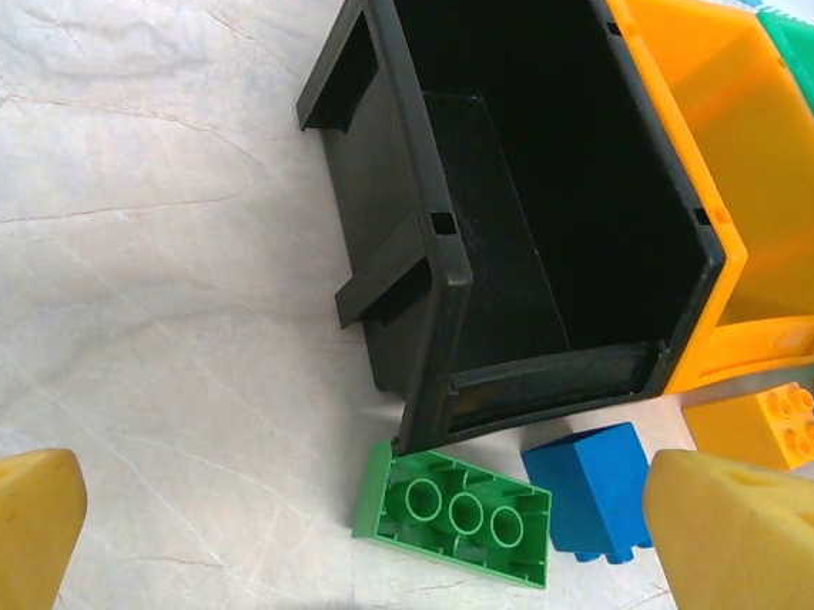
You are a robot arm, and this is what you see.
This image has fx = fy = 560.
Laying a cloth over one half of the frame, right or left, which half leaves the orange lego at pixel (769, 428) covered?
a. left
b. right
b. right
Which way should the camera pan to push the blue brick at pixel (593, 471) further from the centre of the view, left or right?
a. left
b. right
a. left
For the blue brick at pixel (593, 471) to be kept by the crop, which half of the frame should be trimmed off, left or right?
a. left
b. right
a. left
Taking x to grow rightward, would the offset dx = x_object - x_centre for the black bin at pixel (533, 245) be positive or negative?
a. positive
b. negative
a. positive
